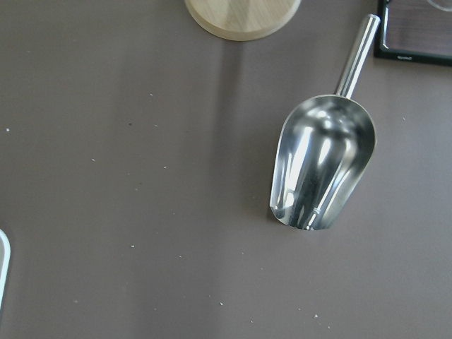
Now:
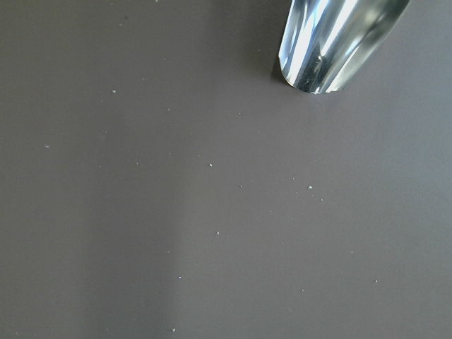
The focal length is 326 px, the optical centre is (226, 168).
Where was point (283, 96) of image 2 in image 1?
[280, 234]
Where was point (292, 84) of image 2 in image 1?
[286, 223]
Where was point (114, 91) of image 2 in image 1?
[132, 246]
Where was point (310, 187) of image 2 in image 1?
[316, 316]
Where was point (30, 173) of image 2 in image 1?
[61, 326]
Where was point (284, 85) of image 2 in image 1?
[280, 224]
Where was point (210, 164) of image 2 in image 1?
[221, 303]
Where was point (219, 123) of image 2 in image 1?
[226, 264]
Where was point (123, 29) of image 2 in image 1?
[138, 192]
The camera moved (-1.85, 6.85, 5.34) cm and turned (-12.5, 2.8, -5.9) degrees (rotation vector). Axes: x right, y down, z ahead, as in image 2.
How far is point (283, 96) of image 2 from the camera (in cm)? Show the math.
Same point in image 1: (280, 234)
Lens distortion: small
With the camera's turn undone = (280, 234) rotated by (12.5, -2.8, 5.9) degrees = (260, 166)
Shift in y = 166 - 96 = 70 px
Pixels from centre = 166 - 168 = -2 px
Depth = (focal length * move down - pixels from centre * move ahead) / shift = (326 * 6.85 - (-2) * 5.34) / 70 = (2233.1 - (-10.68)) / 70 = 2243.78 / 70 = 32.1 cm
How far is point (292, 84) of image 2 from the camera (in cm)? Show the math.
Same point in image 1: (286, 223)
Lens distortion: small
With the camera's turn undone = (286, 223) rotated by (12.5, -2.8, 5.9) degrees = (267, 156)
Shift in y = 156 - 84 = 72 px
Pixels from centre = 156 - 168 = -12 px
Depth = (focal length * move down - pixels from centre * move ahead) / shift = (326 * 6.85 - (-12) * 5.34) / 72 = (2233.1 - (-64.08)) / 72 = 2297.18 / 72 = 31.9 cm
